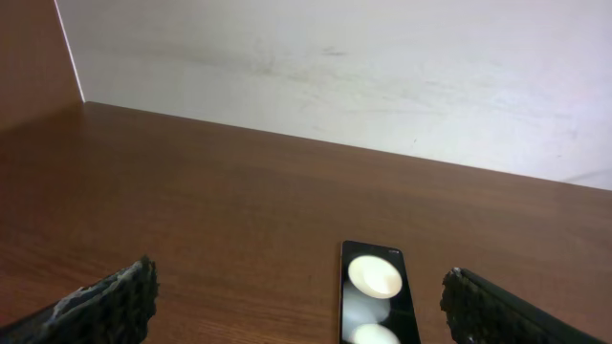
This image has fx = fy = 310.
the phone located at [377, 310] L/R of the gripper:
right
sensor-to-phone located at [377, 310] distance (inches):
11.3
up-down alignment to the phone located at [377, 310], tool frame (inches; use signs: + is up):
-6.6
